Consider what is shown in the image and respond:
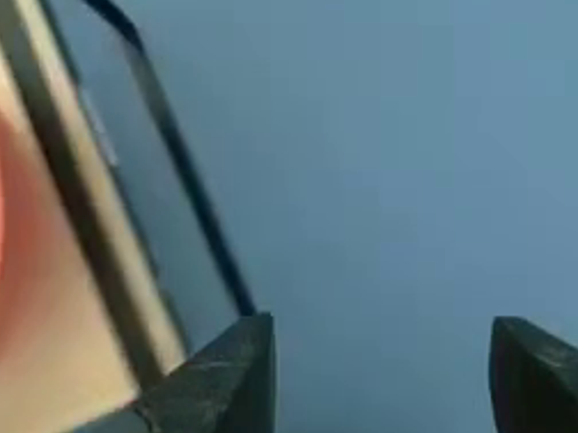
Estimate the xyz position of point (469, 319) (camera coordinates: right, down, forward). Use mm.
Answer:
(98, 56, 401)

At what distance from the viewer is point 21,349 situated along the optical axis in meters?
0.27

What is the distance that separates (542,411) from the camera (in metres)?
0.08

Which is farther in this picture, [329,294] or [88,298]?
[329,294]

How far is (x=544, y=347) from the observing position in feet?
0.30

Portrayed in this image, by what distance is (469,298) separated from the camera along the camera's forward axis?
402 millimetres

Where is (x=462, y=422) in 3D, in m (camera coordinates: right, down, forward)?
(0.093, 0.111, 0.394)

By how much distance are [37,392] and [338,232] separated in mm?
196

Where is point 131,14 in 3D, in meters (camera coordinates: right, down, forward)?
(-0.093, -0.120, 0.447)

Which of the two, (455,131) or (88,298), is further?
(455,131)

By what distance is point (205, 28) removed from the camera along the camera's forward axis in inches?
17.31

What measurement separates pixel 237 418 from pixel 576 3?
0.40 m

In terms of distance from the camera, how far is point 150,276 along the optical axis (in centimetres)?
27.0

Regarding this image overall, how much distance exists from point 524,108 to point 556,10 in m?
0.06

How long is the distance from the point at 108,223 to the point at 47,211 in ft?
0.08

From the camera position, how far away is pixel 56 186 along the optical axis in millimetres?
270

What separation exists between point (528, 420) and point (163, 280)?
0.35m

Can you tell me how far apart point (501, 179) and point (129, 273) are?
0.23m

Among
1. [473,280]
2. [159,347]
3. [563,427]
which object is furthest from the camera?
[473,280]

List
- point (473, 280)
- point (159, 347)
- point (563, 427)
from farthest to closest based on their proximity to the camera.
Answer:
point (473, 280) > point (159, 347) > point (563, 427)

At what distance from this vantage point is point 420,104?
418 mm

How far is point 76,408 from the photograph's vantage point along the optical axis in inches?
10.60
